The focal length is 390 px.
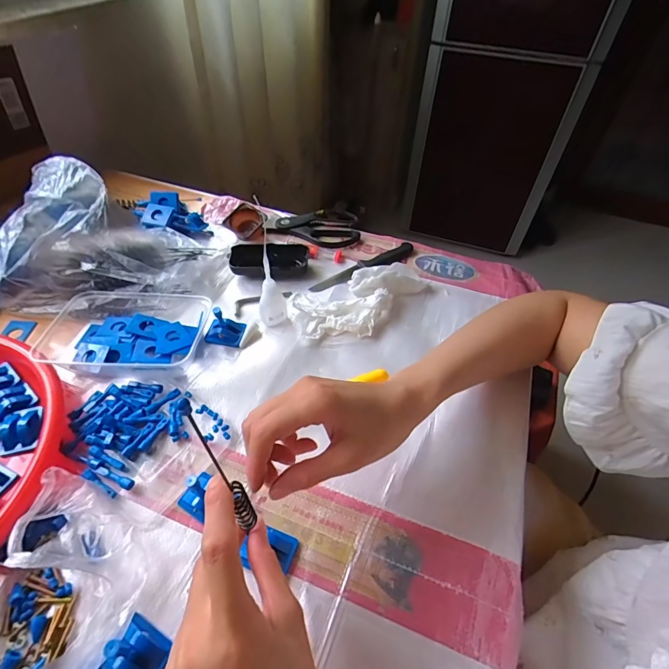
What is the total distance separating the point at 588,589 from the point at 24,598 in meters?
0.46

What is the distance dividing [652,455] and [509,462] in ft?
0.39

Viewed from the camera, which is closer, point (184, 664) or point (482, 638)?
point (184, 664)

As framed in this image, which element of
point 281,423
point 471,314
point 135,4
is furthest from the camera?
point 135,4

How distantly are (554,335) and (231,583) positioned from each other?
1.215ft

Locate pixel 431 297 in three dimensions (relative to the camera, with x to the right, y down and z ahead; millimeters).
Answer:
(134, -51, 533)

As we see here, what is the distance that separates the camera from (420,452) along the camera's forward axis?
38.2 cm

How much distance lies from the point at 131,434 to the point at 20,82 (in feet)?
2.01

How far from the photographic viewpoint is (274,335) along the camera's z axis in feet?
1.55

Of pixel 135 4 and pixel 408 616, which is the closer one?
pixel 408 616

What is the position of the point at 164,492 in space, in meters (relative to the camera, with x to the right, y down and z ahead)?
(-0.154, 0.143, 0.350)

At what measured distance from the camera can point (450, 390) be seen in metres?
0.33

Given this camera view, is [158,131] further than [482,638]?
Yes

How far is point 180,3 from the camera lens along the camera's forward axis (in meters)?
0.86

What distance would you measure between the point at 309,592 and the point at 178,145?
4.063ft

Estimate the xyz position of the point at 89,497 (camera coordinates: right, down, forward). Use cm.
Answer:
(-20.1, 13.4, 31.7)

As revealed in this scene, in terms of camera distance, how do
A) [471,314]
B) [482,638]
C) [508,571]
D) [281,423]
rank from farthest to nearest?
[471,314]
[508,571]
[482,638]
[281,423]

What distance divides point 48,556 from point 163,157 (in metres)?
1.21

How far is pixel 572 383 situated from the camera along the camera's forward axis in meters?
0.33

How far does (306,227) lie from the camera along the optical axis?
61.6 cm

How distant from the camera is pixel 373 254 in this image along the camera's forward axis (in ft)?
1.94

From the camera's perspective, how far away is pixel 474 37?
1.77 meters

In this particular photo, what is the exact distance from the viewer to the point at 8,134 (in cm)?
62.6
